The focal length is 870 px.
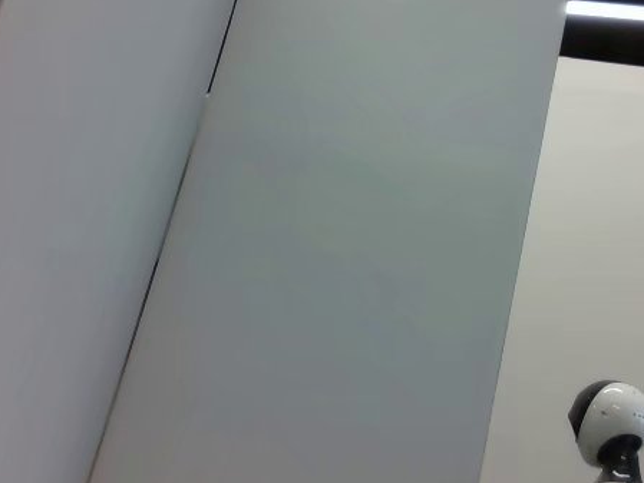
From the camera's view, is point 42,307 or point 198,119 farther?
point 198,119

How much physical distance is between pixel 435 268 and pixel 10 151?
1.467 ft

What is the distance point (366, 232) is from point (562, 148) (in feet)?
7.503

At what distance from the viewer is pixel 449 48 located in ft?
3.250

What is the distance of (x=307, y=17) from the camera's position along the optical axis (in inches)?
40.92

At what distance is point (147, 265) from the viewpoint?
96.9cm

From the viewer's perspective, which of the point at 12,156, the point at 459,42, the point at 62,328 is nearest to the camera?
the point at 12,156

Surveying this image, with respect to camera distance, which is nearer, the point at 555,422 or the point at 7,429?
the point at 7,429

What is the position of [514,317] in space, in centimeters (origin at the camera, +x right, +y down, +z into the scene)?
(63.7, 25.2, 291.7)

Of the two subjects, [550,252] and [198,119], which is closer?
[198,119]

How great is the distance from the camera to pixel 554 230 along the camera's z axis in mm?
2990

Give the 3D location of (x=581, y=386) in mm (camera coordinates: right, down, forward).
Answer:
(829, 462, 2829)

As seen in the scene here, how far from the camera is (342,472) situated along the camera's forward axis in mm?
895

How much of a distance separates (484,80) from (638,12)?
341.9 cm

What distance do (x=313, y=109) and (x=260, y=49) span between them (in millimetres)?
107

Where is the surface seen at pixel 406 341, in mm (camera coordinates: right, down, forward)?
(88, 105, 915)

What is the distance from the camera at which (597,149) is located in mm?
3049

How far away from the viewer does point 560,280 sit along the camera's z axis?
2.935m

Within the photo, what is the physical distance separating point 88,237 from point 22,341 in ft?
0.396

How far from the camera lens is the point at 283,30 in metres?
1.042

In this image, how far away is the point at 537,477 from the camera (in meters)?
2.744

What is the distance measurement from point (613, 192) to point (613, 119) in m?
0.275

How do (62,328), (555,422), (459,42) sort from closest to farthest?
1. (62,328)
2. (459,42)
3. (555,422)
